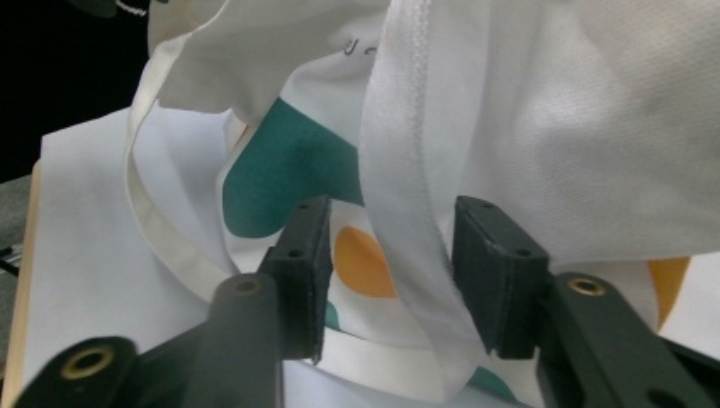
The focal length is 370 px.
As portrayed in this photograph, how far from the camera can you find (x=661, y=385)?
48 millimetres

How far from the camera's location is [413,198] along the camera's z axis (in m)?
0.086

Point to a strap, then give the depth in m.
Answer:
[408, 211], 0.090 m

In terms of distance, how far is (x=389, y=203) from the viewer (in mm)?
93

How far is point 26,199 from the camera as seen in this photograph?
1247mm

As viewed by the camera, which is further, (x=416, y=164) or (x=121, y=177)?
(x=121, y=177)

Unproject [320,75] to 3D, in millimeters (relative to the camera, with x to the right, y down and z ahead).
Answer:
(-21, -67, 194)

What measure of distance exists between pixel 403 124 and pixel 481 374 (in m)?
0.164

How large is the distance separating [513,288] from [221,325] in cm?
5.4

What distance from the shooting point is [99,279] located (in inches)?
10.66

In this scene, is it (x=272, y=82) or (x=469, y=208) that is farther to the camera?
(x=272, y=82)

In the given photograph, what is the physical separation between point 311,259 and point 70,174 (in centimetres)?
38.3

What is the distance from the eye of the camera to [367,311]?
0.227m

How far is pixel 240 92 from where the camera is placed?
0.765ft

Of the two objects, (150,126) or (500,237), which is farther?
(150,126)

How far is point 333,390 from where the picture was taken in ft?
0.682

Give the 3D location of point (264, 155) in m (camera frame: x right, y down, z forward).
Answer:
(-0.053, -0.027, 0.206)
